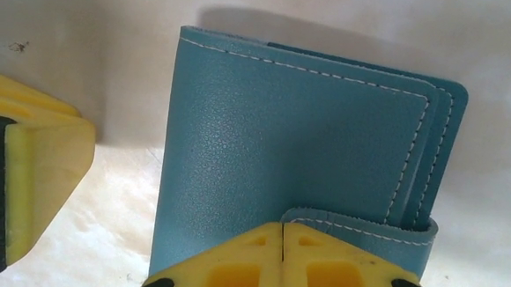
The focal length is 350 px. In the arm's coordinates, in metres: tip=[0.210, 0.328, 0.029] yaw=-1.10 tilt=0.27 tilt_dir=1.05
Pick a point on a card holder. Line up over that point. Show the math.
Card holder: at (280, 132)
Going straight down, the gripper lands at: (293, 202)
Gap right in the image ≈ -0.002 m
Gap up in the image ≈ 0.030 m
Image right, in the arm's axes = (cos(yaw), sin(yaw)) = (cos(-1.10), sin(-1.10)) = (0.454, -0.891)
Image up, in the arm's axes = (-sin(yaw), cos(yaw)) = (0.891, 0.454)
Move = gap right × image right + gap up × image up = -0.002 × (0.454, -0.891) + 0.030 × (0.891, 0.454) = (0.026, 0.015) m
Goal = tip + move = (0.210, 0.328) + (0.026, 0.015) = (0.236, 0.343) m
Length of the move = √(0.026² + 0.015²) = 0.030 m
Lined up before the move (within 0.02 m)? 0.030 ≥ 0.02, so no
